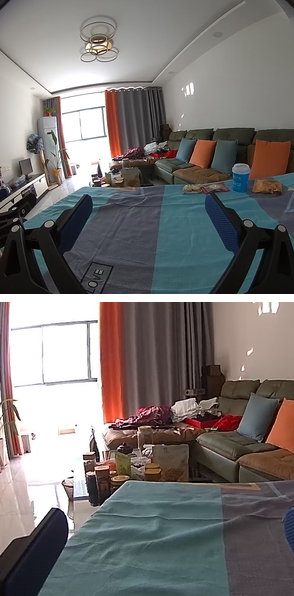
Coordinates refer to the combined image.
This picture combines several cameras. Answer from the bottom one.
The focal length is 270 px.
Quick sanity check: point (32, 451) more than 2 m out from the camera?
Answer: Yes.
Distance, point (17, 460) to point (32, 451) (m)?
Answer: It comes to 0.438 m.
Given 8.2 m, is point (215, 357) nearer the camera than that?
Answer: Yes.
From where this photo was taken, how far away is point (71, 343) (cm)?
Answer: Looks like 379.3 cm.
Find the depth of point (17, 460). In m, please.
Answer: Maybe 3.389 m.
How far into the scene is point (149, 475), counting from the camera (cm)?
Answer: About 108.7 cm from the camera.
